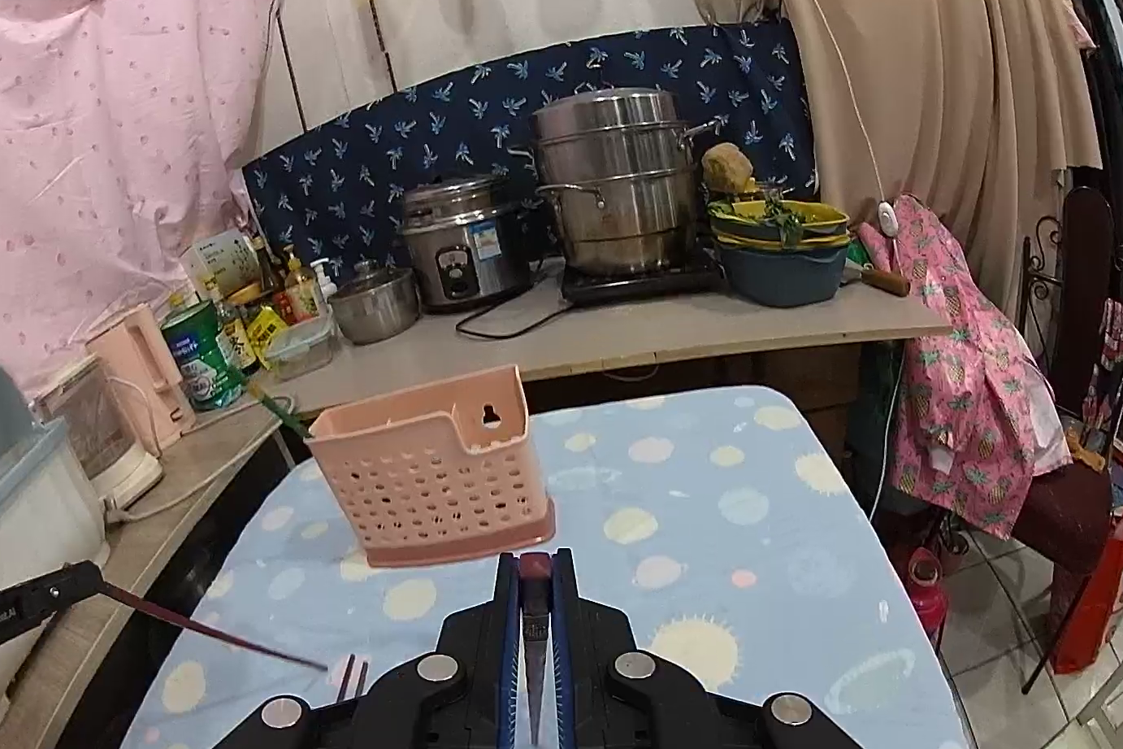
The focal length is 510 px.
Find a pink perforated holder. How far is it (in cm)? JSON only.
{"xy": [432, 472], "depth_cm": 40.2}
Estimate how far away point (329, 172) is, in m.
1.082
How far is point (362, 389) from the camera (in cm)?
76.9
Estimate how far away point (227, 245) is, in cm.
107.1
